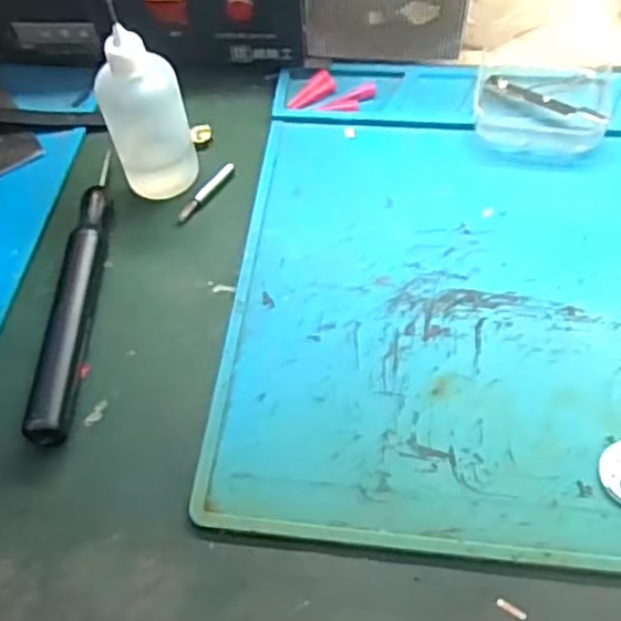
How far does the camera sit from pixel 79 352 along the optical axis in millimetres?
314

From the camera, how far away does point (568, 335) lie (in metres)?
0.310

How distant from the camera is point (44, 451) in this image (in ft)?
0.981

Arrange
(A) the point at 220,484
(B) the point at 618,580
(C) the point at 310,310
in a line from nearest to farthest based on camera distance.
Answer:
(B) the point at 618,580
(A) the point at 220,484
(C) the point at 310,310

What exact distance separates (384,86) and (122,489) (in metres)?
0.233

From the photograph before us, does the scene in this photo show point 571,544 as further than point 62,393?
No

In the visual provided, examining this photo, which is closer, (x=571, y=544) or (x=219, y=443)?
(x=571, y=544)

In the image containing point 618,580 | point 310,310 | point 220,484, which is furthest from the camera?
point 310,310

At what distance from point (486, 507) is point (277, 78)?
0.798ft

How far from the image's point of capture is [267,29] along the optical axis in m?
0.371

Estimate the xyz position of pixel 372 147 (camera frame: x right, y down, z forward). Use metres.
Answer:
(0.030, -0.079, 0.369)

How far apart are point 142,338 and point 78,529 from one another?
0.082 meters

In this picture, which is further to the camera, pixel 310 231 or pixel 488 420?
pixel 310 231

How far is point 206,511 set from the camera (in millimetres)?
281

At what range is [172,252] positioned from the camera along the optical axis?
35.0cm

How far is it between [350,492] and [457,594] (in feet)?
0.168

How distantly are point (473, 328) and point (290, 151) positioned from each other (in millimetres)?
127

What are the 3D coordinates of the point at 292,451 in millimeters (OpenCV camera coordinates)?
(-7, 54, 291)

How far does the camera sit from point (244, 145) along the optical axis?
0.382 m

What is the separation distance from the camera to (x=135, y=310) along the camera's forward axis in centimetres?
33.3

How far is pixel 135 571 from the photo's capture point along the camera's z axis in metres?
0.272

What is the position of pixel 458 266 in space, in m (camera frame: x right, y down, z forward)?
(0.065, -0.019, 0.331)
